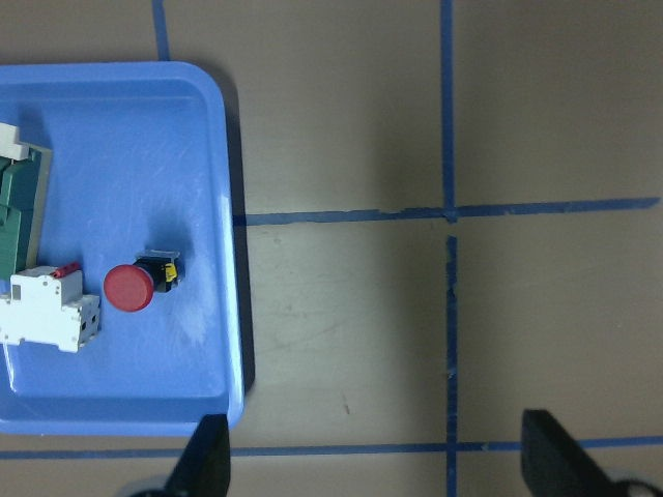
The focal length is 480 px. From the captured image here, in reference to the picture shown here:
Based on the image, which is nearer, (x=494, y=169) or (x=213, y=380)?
(x=494, y=169)

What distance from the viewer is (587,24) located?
15.36 inches

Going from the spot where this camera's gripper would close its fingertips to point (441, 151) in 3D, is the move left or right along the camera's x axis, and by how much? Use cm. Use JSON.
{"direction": "right", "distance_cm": 8.0}

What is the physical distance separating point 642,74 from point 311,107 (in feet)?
0.913

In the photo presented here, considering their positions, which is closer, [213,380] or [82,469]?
[213,380]

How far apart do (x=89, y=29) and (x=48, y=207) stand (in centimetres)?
15.9

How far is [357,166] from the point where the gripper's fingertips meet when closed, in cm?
29.0

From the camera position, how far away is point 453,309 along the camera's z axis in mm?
447

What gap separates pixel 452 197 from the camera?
16.69 inches

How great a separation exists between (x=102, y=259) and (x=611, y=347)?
484mm

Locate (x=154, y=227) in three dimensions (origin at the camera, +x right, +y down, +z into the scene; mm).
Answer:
(-163, -18, 432)

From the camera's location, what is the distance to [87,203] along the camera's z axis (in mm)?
430

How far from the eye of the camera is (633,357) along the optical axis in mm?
455

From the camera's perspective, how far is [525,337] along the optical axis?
45.2 centimetres

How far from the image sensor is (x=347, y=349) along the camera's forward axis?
1.504 ft

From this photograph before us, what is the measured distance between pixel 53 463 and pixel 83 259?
22.7cm

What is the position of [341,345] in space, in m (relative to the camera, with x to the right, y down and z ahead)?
(0.005, 0.093, 0.458)

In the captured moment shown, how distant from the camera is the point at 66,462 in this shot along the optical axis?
493mm

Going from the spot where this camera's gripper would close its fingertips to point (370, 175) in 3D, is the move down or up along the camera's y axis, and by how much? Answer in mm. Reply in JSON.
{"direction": "up", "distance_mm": 122}

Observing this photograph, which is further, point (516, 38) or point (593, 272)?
point (593, 272)

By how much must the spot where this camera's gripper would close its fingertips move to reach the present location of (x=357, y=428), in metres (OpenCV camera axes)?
(0.010, 0.121, 0.317)

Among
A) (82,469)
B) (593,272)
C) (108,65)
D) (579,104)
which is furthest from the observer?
(82,469)

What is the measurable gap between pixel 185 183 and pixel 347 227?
14.8cm

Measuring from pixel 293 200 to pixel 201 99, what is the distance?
11.3 centimetres

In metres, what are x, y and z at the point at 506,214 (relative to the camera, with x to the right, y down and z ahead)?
(0.151, -0.029, 0.426)

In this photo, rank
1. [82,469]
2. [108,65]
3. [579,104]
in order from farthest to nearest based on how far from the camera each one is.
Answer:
[82,469] → [579,104] → [108,65]

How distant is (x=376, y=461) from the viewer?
1.591 ft
